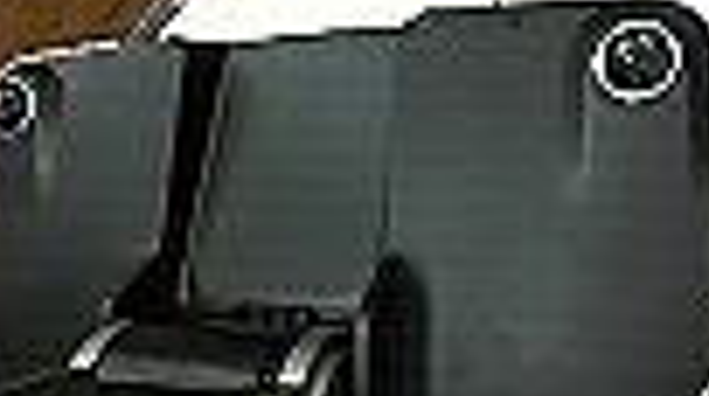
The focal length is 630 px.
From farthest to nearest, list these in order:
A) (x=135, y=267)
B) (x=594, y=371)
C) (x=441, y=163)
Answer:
(x=135, y=267) > (x=441, y=163) > (x=594, y=371)

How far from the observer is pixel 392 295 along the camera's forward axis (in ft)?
1.330

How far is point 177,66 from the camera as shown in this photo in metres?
0.551

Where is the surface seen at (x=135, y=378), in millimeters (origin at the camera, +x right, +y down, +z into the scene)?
(-123, 104, 374)

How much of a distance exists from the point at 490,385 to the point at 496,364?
0.014m

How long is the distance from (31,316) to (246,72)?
26.6 centimetres

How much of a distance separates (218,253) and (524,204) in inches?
9.95

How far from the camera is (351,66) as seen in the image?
526mm

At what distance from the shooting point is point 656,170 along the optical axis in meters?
0.380

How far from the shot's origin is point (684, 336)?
353mm

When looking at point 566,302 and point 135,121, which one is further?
point 135,121

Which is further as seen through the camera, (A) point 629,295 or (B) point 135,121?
(B) point 135,121

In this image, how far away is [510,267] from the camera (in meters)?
0.399

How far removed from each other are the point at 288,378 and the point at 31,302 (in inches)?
11.76

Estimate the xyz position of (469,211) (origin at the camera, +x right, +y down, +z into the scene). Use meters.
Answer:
(0.078, 0.009, 0.417)

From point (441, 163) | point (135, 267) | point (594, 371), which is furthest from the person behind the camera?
point (135, 267)

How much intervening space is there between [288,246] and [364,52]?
171 millimetres

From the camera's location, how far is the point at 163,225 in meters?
0.522

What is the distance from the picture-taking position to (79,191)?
1.823 ft

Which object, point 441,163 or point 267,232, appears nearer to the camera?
point 441,163

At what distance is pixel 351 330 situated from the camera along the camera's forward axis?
0.389m

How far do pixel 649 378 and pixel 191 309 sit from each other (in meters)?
0.347

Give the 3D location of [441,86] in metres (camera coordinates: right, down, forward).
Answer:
(0.063, -0.079, 0.447)
